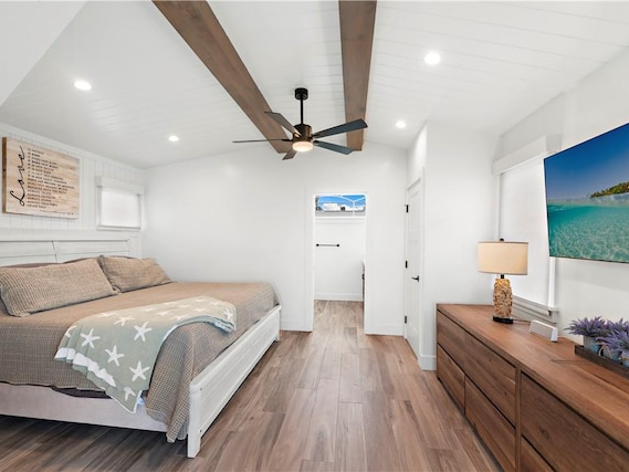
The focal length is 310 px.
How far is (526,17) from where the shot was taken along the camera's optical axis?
5.30 ft

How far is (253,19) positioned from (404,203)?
9.96 ft

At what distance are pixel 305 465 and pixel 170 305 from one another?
1497mm

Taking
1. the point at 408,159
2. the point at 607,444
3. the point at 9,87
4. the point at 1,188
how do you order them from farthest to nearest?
the point at 408,159
the point at 1,188
the point at 9,87
the point at 607,444

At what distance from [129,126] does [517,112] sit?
3724 millimetres

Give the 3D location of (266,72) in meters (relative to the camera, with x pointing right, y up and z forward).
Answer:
(-0.39, 1.35, 2.54)

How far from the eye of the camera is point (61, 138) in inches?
129

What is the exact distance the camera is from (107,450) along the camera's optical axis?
1.95 m

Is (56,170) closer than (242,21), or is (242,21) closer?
(242,21)

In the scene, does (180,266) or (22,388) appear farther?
(180,266)

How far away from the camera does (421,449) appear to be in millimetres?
1959

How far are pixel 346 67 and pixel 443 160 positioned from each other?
4.91 feet

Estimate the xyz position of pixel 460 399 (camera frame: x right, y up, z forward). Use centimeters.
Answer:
(112, -126, 235)

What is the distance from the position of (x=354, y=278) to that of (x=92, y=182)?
4.81 m

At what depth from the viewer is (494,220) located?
120 inches

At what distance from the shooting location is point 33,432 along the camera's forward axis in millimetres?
2119

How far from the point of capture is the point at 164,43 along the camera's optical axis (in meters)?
2.08

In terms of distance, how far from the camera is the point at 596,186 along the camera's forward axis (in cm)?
171

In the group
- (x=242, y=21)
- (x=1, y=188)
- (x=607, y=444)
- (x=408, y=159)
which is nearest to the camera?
(x=607, y=444)

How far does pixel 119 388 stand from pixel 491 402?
2.28m

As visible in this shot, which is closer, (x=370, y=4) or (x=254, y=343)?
(x=370, y=4)

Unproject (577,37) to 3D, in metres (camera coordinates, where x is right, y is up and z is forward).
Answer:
(1.43, 1.08, 1.66)

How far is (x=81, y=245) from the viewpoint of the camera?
360cm
